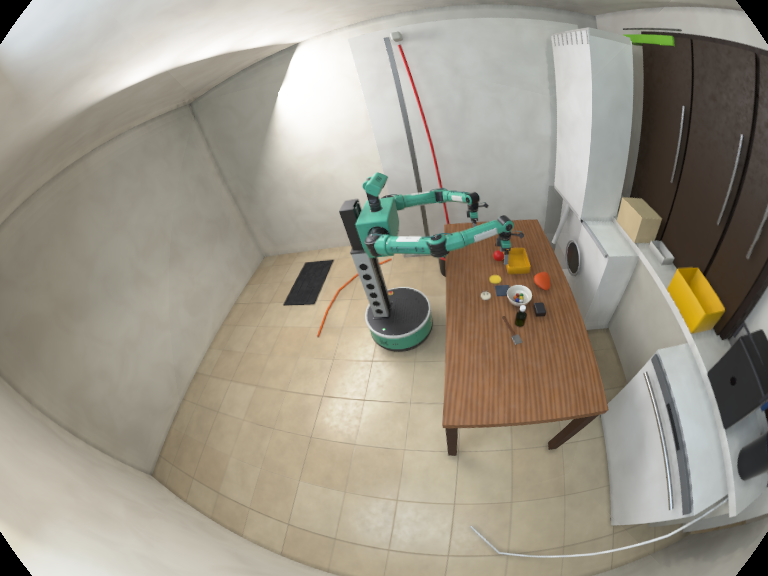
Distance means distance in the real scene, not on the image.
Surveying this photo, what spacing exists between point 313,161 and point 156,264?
2.162m

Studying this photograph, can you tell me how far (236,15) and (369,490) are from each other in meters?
3.062

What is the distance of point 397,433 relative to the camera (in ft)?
5.974

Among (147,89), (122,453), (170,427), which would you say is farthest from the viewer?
(170,427)

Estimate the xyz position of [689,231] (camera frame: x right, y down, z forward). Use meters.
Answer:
(1.967, -0.364, 0.935)

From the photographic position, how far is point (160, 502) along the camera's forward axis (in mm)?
1115

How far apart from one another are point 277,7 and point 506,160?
7.456 feet

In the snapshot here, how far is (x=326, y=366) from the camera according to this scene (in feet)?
7.882

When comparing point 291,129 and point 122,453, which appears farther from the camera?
point 291,129

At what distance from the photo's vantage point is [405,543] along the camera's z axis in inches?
47.60

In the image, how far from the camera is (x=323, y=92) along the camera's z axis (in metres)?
2.326

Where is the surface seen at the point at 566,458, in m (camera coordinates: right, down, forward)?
(1.253, 1.171, 1.330)

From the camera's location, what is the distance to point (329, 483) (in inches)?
63.52

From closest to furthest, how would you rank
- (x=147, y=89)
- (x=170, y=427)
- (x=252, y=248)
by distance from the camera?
1. (x=147, y=89)
2. (x=170, y=427)
3. (x=252, y=248)

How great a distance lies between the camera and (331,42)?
1.915 metres

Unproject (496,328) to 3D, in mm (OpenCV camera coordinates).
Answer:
(599, 216, 1365)

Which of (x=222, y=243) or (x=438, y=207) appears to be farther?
(x=222, y=243)

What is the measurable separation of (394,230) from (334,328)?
1387 mm

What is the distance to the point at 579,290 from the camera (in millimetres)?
1984

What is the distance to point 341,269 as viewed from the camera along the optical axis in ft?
11.205

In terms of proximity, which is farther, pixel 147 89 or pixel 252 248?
pixel 252 248

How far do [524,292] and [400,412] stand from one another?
49.28 inches

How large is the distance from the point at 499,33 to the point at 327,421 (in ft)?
11.507
